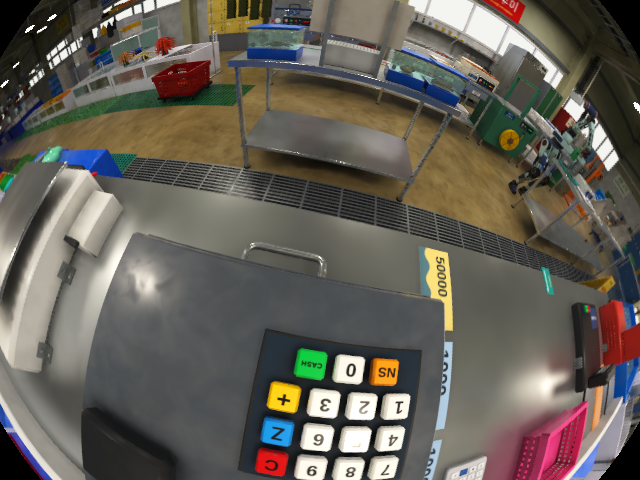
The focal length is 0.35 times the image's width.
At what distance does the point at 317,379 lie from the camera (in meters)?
0.151

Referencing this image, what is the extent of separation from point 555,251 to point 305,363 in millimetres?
3449

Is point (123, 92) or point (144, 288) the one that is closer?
point (144, 288)

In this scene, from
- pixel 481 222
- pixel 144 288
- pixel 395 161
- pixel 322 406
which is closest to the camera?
pixel 322 406

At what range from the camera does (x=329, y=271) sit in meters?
0.333

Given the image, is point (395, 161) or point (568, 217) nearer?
point (395, 161)

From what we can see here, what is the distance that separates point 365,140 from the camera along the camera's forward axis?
152.4cm

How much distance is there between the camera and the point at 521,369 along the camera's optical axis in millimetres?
270

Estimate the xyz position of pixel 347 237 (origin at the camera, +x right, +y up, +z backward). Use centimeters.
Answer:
(4.6, 0.4, -36.7)

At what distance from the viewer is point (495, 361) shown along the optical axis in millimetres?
280

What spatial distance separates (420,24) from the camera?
265.6cm

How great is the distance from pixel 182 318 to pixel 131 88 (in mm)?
4589

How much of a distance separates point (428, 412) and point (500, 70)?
6.103 meters

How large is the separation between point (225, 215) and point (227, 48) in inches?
216.90

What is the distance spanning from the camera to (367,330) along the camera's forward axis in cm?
19.0

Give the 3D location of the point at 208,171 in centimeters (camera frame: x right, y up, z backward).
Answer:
(-83.8, 51.5, -146.8)

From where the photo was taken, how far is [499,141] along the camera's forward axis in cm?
223.4

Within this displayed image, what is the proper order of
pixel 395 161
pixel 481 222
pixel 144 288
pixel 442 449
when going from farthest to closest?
pixel 481 222 > pixel 395 161 > pixel 442 449 > pixel 144 288

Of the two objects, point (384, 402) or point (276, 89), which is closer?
point (384, 402)

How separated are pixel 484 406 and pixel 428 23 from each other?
5627 mm

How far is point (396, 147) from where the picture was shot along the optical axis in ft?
5.078

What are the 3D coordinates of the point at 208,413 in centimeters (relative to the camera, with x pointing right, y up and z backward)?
(-9.5, -14.8, -13.1)

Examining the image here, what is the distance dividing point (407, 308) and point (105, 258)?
0.495 m
